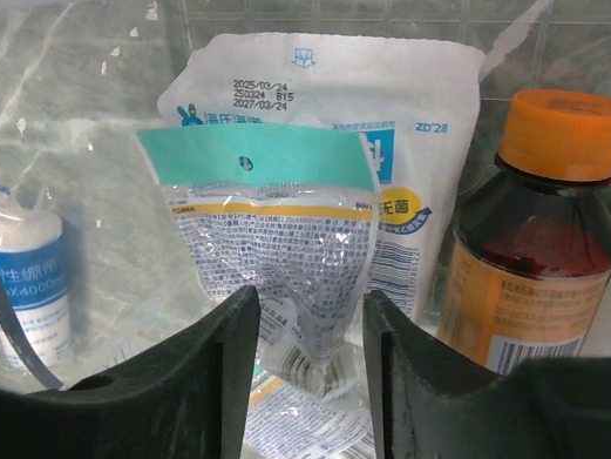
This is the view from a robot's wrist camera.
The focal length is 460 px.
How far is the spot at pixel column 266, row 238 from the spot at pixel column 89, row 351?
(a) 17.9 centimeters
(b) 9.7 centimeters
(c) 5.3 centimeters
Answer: (a)
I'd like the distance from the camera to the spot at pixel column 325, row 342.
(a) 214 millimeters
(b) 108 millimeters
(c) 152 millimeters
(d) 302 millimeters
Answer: (c)
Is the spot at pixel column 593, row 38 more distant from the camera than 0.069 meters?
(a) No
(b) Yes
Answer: (b)
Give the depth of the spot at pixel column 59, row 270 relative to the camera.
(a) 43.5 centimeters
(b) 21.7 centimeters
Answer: (b)
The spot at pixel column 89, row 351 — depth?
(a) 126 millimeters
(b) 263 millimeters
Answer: (b)
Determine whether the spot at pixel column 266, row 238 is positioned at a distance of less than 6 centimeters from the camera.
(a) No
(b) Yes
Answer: (a)
